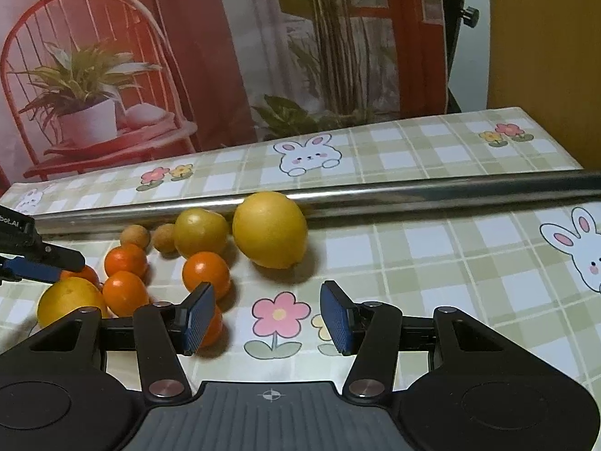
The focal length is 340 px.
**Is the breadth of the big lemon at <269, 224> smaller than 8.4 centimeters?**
yes

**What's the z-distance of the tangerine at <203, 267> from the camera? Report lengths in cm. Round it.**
around 25 centimeters

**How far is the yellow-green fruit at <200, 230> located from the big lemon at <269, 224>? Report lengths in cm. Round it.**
around 6 centimeters

